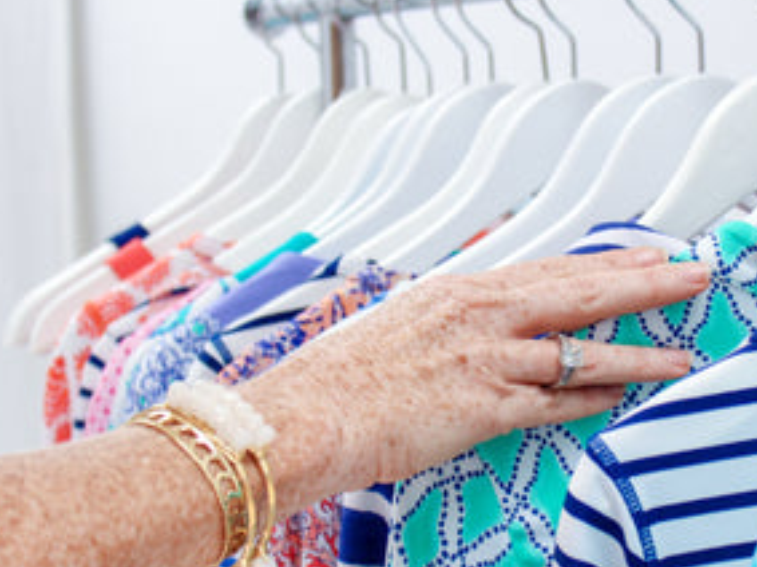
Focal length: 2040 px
Query: Report the depth value at the gold bangle at 209,469. Answer in millimeters.
Result: 717mm
Query: Range to the beaded bracelet at 231,485? Answer in millimeters.
Result: 720mm
Query: I'd like to know the distance between the surface at 282,439 and the gold bangle at 209,469. Answer in millimeters.
Result: 29mm
Query: Give me the depth of the surface at 458,533. Answer in millimeters.
Result: 778mm
